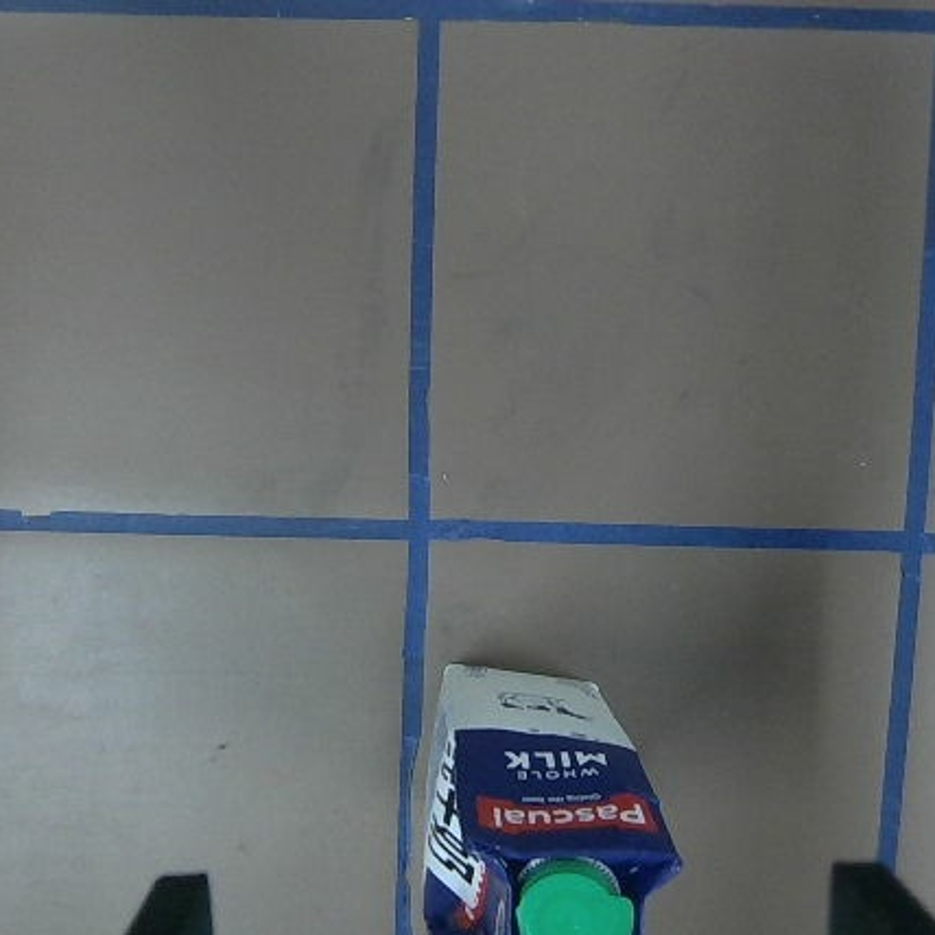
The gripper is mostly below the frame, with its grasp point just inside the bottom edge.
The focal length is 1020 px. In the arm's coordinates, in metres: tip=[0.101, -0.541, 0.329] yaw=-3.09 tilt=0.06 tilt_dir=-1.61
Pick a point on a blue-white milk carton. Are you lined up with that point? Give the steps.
Blue-white milk carton: at (549, 872)
Going straight down, the gripper lands at: (467, 617)
Error right in the picture: about 0.019 m
Error up in the picture: about -0.054 m
Picture right, in the arm's axes = (cos(yaw), sin(yaw)) = (cos(-3.09), sin(-3.09)) = (-0.999, -0.052)
Picture up, in the arm's axes = (-sin(yaw), cos(yaw)) = (0.052, -0.999)
Move = error right * picture right + error up * picture up = 0.019 * (-0.999, -0.052) + (-0.054) * (0.052, -0.999) = (-0.022, 0.053) m
New position = tip + move = (0.101, -0.541) + (-0.022, 0.053) = (0.079, -0.488) m
Distance to move = sqrt((-0.022)^2 + 0.053^2) = 0.057 m
Lined up (within 0.02 m)? 0.057 >= 0.02, so no
